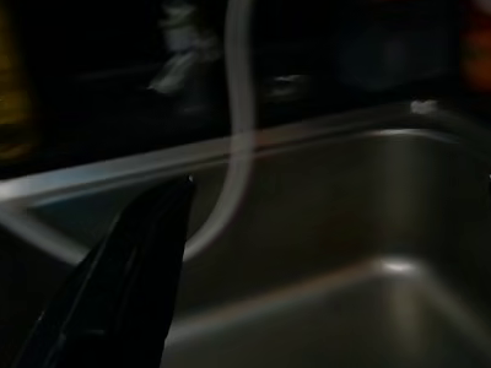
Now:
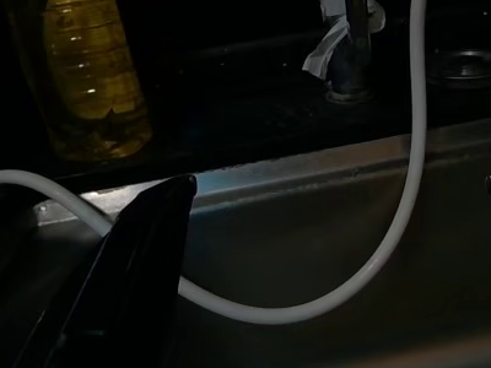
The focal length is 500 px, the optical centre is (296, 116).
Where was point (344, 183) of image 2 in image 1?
[189, 170]
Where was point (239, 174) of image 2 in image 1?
[108, 167]
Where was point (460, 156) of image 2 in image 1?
[273, 149]
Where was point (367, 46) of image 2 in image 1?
[203, 72]
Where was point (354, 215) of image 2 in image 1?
[197, 194]
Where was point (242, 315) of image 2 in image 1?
hidden
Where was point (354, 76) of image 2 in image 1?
[197, 94]
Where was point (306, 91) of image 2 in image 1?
[163, 107]
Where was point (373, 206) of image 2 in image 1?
[211, 187]
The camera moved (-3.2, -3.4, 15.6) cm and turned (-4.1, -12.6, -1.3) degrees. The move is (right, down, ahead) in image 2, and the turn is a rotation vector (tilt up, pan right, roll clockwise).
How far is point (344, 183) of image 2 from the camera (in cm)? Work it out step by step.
Same point in image 1: (189, 170)
Lens distortion: small
Without the rotation = (189, 170) rotated by (4.1, 12.6, 1.3) degrees = (300, 132)
Parallax in y = 132 - 183 = -51 px
Pixels from centre = 132 - 116 = 16 px
Depth = (focal length · move down - pixels from centre · move ahead) / parallax = (500 · (-3.4) - 16 · 15.6) / (-51) = (-1700 - 249.6) / (-51) = -1949.6 / (-51) = 38.2 cm
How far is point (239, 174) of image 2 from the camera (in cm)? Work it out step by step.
Same point in image 1: (108, 167)
Lens distortion: small
Without the rotation = (108, 167) rotated by (4.1, 12.6, 1.3) degrees = (226, 126)
Parallax in y = 126 - 174 = -48 px
Pixels from centre = 126 - 116 = 10 px
Depth = (focal length · move down - pixels from centre · move ahead) / parallax = (500 · (-3.4) - 10 · 15.6) / (-48) = (-1700 - 156) / (-48) = -1856 / (-48) = 38.7 cm
